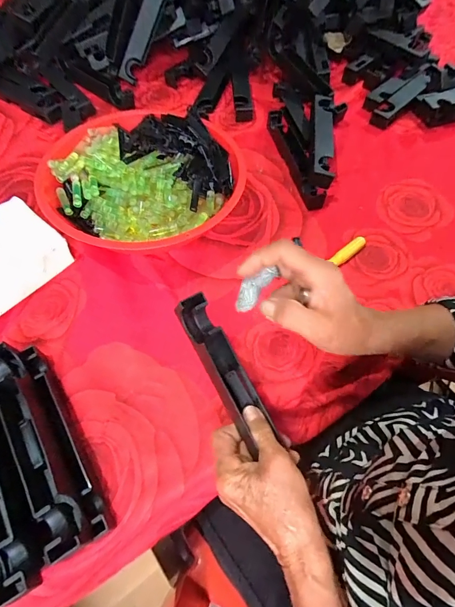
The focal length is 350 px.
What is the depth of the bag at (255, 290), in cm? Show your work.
Edges: (273, 266), (237, 311)
Real size ≈ 5.0 cm
Size in pixels = √((273 - 237)² + (311 - 266)²) = 58 px
Distance from the camera = focal length · real size / size in pixels = 350 · 5.0 / 58 = 30.2 cm
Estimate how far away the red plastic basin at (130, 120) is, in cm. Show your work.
Edges: (34, 180), (246, 180)
Real size ≈ 27.3 cm
Size in pixels = 246 - 34 = 212 px
Distance from the camera = focal length · real size / size in pixels = 350 · 27.3 / 212 = 45.1 cm
